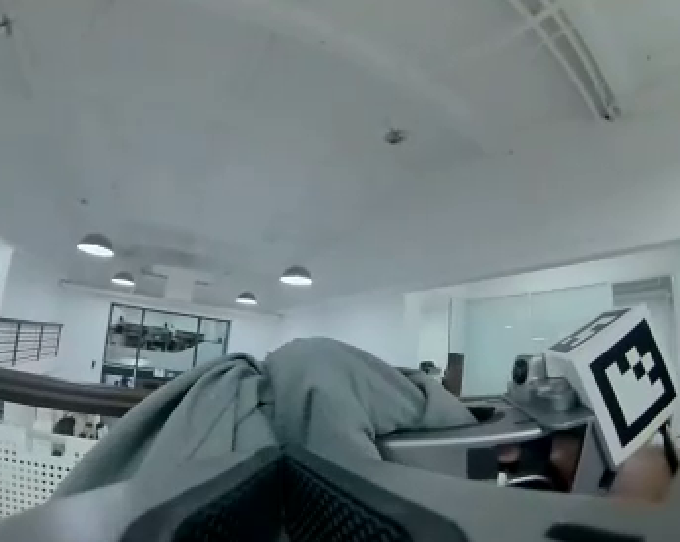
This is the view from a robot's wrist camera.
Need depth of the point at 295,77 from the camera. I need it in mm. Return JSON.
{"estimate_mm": 2458}
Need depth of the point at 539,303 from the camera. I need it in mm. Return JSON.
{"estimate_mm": 4235}
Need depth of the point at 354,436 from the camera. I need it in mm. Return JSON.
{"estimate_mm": 147}
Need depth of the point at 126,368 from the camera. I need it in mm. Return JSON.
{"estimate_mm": 5749}
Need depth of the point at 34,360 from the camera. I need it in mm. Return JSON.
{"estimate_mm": 3681}
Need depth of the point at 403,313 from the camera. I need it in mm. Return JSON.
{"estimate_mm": 4642}
